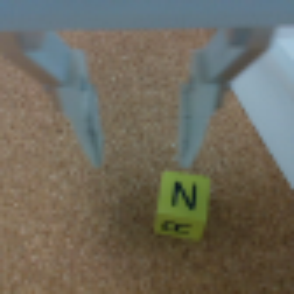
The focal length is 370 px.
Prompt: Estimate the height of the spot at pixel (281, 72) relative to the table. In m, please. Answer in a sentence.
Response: Measured up from the table, the spot at pixel (281, 72) is at 0.063 m.

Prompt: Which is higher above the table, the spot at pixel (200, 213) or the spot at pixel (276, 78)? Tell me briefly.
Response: The one that's higher is the spot at pixel (276, 78).

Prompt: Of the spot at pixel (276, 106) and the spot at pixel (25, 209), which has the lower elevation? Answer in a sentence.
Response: Of the spot at pixel (276, 106) and the spot at pixel (25, 209), the spot at pixel (25, 209) is lower.

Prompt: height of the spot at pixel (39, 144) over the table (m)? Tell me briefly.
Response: The spot at pixel (39, 144) is 0.000 m above the table.

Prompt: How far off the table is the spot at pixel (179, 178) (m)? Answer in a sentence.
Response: Measured up from the table, the spot at pixel (179, 178) is at 0.033 m.

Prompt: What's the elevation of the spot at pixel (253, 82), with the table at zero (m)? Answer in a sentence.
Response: Measured up from the table, the spot at pixel (253, 82) is at 0.030 m.

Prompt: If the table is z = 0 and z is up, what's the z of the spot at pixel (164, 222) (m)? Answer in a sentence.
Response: Relative to the table, the height of the spot at pixel (164, 222) is 0.020 m.

